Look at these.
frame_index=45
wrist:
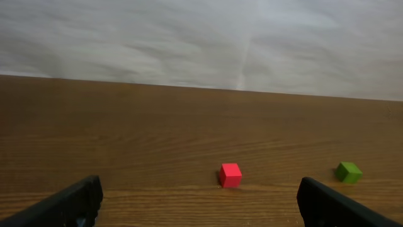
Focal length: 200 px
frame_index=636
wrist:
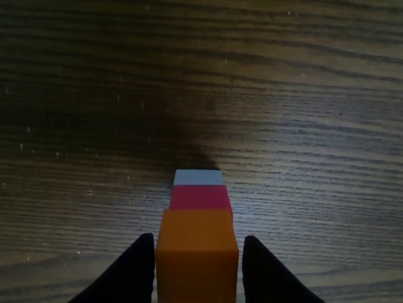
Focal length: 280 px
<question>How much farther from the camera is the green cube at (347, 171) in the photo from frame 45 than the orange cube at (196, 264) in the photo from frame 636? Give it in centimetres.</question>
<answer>27.2 centimeters</answer>
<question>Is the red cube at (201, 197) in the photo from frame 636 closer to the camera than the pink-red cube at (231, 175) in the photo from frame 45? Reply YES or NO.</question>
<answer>YES</answer>
